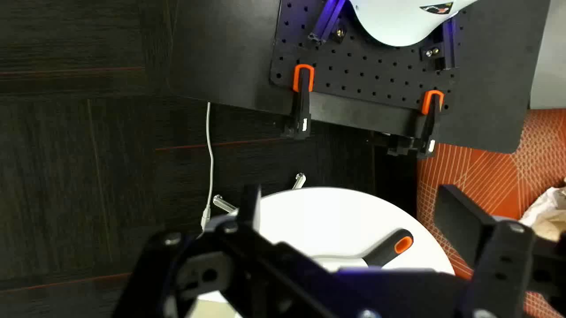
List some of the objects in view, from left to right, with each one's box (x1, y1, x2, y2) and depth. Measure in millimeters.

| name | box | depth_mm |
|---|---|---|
| black perforated board | [270, 0, 459, 109] | 466 |
| orange and black clamp | [286, 64, 314, 140] | 440 |
| black and orange knife | [311, 229, 413, 271] | 574 |
| orange and black clamp | [362, 229, 413, 266] | 574 |
| orange and black clamp | [417, 90, 444, 159] | 481 |

